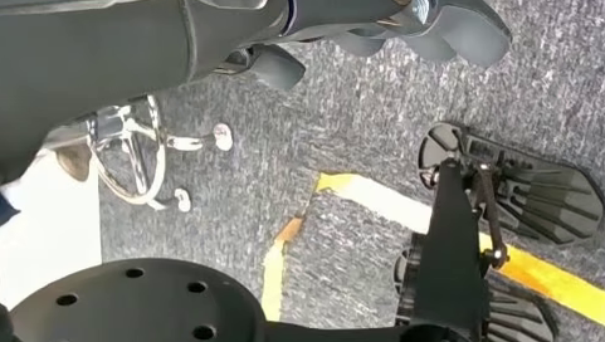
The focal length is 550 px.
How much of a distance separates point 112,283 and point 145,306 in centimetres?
2.4

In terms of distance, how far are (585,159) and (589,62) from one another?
107 millimetres

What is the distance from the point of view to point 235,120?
981mm

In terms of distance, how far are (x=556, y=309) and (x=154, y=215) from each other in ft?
2.892

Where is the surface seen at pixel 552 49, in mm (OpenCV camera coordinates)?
(277, -134, 579)

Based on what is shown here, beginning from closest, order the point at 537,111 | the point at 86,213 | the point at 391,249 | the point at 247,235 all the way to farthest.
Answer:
the point at 537,111
the point at 391,249
the point at 247,235
the point at 86,213

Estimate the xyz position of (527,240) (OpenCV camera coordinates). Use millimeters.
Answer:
(281, 87, 652)

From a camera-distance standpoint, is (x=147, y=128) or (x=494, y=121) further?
(x=147, y=128)

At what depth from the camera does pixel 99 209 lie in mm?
1418

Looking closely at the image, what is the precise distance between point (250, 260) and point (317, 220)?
0.213 m

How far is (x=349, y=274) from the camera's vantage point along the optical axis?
0.884 meters

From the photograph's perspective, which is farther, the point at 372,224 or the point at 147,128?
the point at 147,128

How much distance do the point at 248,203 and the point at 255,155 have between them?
10.1cm

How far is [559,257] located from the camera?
24.75 inches

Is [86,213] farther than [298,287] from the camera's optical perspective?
Yes

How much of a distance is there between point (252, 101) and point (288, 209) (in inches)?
7.63

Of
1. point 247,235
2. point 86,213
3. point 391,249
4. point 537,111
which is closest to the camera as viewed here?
point 537,111

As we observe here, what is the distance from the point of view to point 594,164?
22.64 inches

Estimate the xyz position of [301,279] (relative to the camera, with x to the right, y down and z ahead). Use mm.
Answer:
(0, 194, 970)

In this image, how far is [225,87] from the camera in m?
0.980

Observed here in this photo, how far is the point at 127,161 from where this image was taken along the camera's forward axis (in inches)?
47.70

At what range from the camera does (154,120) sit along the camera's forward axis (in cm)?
111.8

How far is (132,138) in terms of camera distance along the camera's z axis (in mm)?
1180
